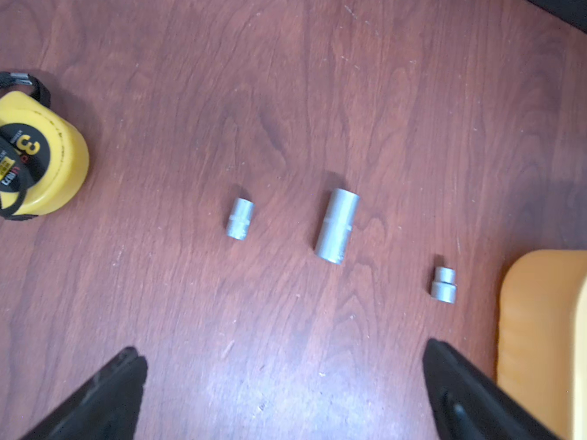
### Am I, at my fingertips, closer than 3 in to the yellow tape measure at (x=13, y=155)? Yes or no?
No.

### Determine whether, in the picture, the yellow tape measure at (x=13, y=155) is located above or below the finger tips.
Above.

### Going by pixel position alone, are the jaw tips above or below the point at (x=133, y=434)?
Above.

